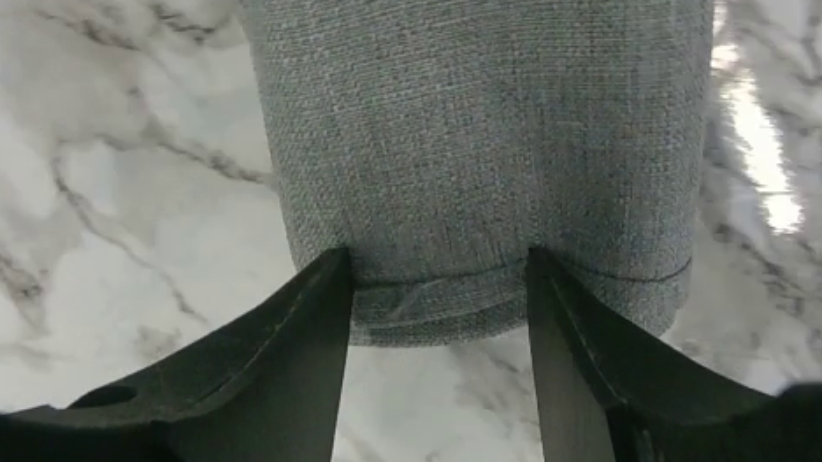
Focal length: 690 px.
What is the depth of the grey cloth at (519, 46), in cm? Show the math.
Real span ≈ 8.6 cm
Opposite edges: (253, 46), (708, 46)
Span in pixels = 708 - 253 = 455 px
Depth = focal length × real span / span in pixels = 690 × 8.6 / 455 = 13.0 cm
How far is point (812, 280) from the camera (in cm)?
15.1
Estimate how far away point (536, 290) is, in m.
0.133
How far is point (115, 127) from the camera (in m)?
0.165
